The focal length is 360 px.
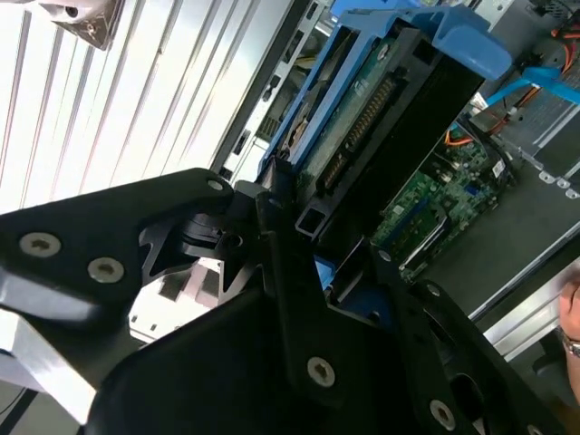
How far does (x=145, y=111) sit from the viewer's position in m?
0.490

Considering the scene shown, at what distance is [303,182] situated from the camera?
0.443 feet

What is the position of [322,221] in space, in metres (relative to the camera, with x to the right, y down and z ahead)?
(0.012, 0.002, 0.123)

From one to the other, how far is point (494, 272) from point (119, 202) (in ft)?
1.456

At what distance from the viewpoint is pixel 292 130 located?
18.6cm

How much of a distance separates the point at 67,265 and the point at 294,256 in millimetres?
50

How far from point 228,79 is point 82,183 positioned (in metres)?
0.287

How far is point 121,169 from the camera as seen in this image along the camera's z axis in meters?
0.535

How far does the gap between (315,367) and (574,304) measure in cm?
67.9

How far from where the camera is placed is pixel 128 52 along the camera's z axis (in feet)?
1.488

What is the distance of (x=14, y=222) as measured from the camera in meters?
0.067

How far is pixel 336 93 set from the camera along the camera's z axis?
0.135 meters

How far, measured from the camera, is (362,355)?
0.079m

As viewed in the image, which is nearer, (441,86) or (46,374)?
(46,374)

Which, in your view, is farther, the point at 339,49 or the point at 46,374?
the point at 339,49

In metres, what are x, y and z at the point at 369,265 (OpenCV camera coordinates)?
(0.026, 0.016, 0.118)

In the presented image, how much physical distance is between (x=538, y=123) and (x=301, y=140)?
1.018 feet

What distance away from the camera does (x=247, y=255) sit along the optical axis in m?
0.110

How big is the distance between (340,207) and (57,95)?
0.520 meters

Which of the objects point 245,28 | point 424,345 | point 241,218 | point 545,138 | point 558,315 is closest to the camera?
point 424,345

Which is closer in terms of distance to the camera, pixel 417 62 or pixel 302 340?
pixel 302 340

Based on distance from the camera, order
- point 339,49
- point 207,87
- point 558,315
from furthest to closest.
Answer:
point 558,315 > point 207,87 > point 339,49

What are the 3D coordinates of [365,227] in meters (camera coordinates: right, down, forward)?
(0.026, 0.004, 0.123)
